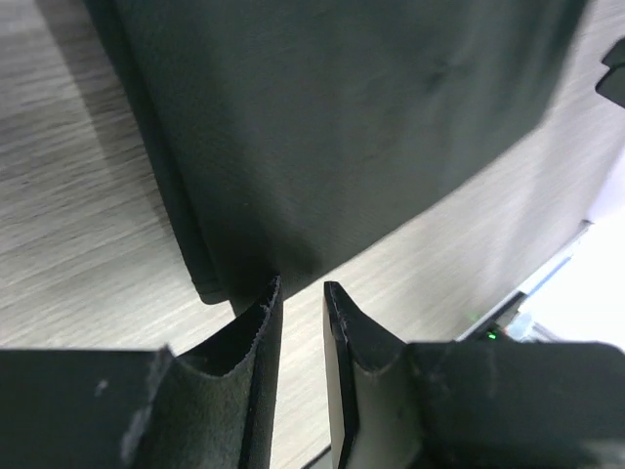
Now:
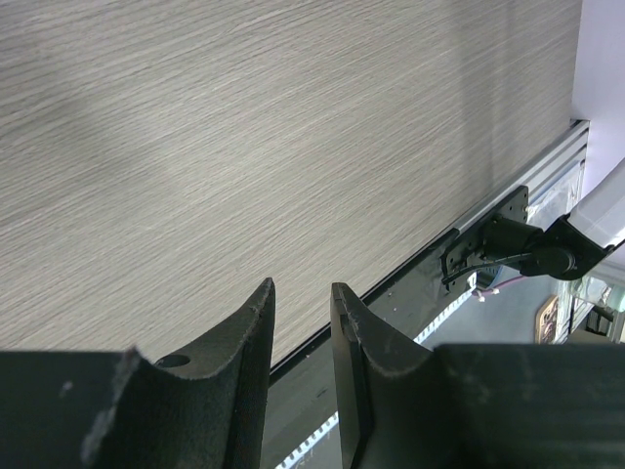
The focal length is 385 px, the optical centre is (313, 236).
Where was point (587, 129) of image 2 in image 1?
[587, 230]
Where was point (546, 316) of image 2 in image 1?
hidden
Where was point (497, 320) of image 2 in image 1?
hidden
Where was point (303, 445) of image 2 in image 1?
out of view
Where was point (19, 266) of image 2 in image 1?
out of view
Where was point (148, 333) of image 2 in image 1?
out of view
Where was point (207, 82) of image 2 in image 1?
hidden
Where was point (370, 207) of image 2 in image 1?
hidden
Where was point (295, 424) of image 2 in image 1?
out of view
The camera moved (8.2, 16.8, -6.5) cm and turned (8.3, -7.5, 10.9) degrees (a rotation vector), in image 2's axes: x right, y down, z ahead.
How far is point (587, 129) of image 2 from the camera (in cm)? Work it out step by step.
Match in image 1: (587, 230)
Lens distortion: small
With the camera's turn undone = (587, 230) rotated by (-8.3, 7.5, -10.9) degrees = (669, 225)
Shift in y = 225 - 129 = 96 px
Pixels from centre = 225 - 236 = -11 px
Depth = (focal length * move down - pixels from centre * move ahead) / shift = (385 * 16.8 - (-11) * (-6.5)) / 96 = (6468 - 71.5) / 96 = 6396.5 / 96 = 66.6 cm
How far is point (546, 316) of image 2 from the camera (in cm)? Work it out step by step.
Match in image 1: hidden, so can't triangulate
Estimated depth ≈ 80.5 cm
